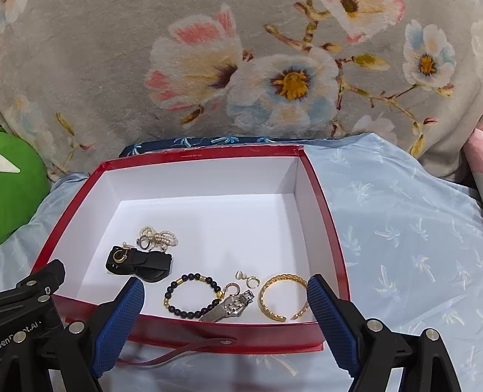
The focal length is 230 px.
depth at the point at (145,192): 37.7 cm.
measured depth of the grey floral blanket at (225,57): 33.4 cm.
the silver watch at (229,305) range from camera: 22.9 cm.
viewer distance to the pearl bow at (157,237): 30.3 cm.
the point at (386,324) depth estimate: 20.0 cm.
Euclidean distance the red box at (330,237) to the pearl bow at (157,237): 22.7 cm.
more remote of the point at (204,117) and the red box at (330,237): The point at (204,117).
